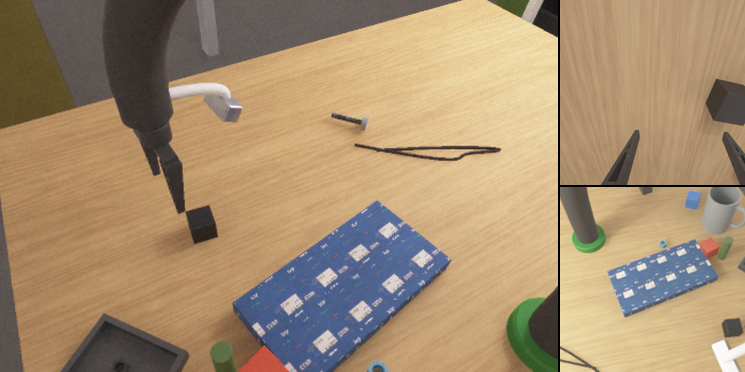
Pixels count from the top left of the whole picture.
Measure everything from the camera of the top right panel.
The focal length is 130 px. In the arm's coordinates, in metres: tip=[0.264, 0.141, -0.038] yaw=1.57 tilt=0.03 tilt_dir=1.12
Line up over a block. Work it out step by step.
Block: at (731, 102)
Where the gripper would land: (678, 107)
Gap right in the picture: about 0.045 m
Gap up in the picture: about 0.029 m
Picture right, in the arm's axes = (cos(yaw), sin(yaw)) = (cos(1.57), sin(1.57)) = (0.001, 1.000)
Picture up, in the arm's axes = (-sin(yaw), cos(yaw)) = (-1.000, 0.001)
Move = gap right * picture right + gap up * picture up = 0.045 * (0.001, 1.000) + 0.029 * (-1.000, 0.001) = (-0.029, 0.045) m
Target = tip + move = (0.264, 0.141) + (-0.029, 0.045) = (0.235, 0.186) m
Length of the move = sqrt((-0.029)^2 + 0.045^2) = 0.054 m
Lined up before the move (within 0.02 m)? 0.054 >= 0.02, so no
